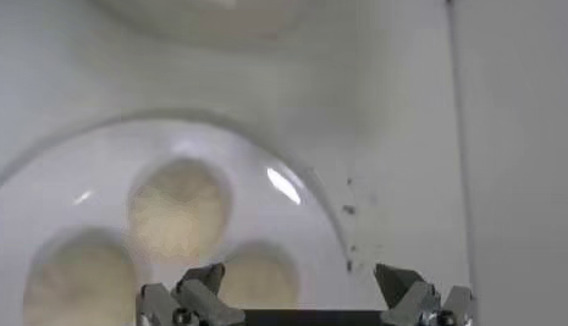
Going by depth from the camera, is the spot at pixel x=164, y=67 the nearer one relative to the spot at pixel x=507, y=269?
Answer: Yes.
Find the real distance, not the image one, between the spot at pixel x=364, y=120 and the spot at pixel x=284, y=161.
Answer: Around 0.101 meters.
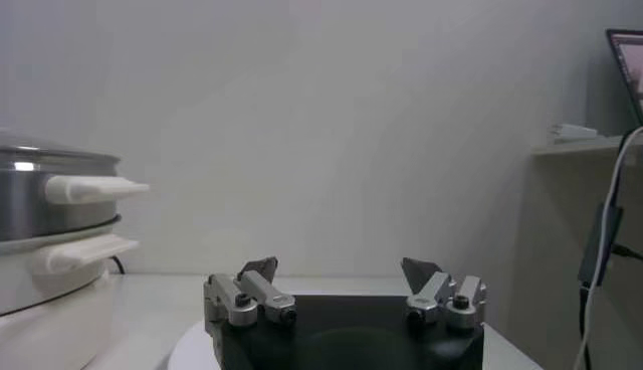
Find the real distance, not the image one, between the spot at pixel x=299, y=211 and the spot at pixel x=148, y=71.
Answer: Around 0.410 meters.
